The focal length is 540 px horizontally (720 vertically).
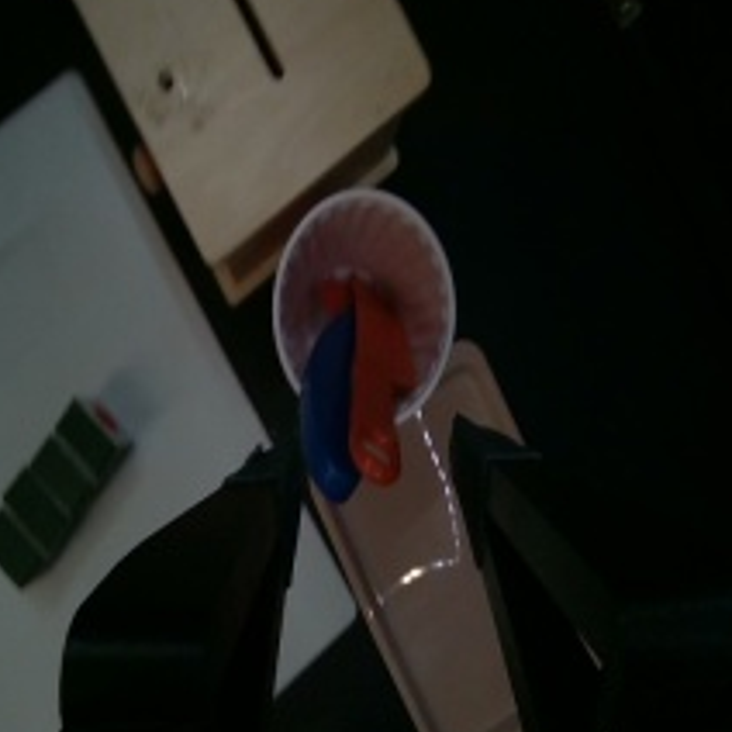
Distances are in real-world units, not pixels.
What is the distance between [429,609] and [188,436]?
197 mm

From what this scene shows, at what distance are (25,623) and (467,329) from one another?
0.343m

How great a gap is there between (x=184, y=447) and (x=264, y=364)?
0.226 feet

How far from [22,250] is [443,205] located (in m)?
0.287

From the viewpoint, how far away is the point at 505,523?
0.356 feet

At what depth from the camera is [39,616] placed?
35.4 cm

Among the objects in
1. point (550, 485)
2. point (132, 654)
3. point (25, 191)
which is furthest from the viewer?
point (25, 191)

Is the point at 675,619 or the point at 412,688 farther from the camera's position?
the point at 412,688

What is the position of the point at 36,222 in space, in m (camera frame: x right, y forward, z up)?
(-0.217, 0.350, 0.071)

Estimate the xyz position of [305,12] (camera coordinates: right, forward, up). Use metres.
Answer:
(-0.032, 0.289, 0.141)

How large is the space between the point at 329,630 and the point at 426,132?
0.276 meters

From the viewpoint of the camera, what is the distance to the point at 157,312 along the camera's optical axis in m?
0.362

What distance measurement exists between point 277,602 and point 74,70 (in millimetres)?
349

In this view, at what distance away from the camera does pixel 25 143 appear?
1.141 ft

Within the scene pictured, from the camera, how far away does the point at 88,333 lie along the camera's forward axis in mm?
356

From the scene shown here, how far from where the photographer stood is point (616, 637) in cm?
7.1

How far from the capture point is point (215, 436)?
36.8 cm

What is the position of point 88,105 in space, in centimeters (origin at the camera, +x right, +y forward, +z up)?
(-18.3, 35.3, 12.9)

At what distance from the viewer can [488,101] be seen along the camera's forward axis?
0.397 meters

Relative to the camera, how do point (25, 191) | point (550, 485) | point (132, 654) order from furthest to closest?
point (25, 191), point (550, 485), point (132, 654)

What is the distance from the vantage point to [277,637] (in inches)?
4.42

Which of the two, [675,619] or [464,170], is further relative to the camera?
[464,170]

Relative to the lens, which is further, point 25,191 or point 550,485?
point 25,191
